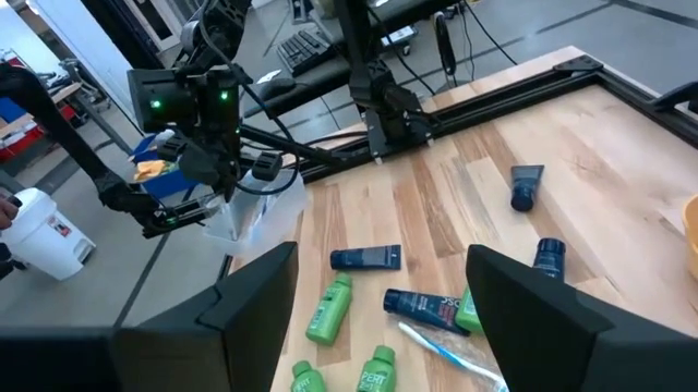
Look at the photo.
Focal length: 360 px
(1) Measure how far the green bottle at (323, 328) is from the gripper's fingertips. In inches, please. Format: JSON
Solution: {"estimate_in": 14.6}
(2) How far forward until the jaws are level with the toothbrush at (406, 328)? In inches, please. Format: JSON
Solution: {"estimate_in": 9.7}
(3) From the wrist cam's point of view, where is the toothbrush at (406, 328) relative to the gripper's aim, horizontally and vertically? In inches, please. Format: JSON Use signs: + is right and up.
Solution: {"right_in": 2.2, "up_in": -9.5}
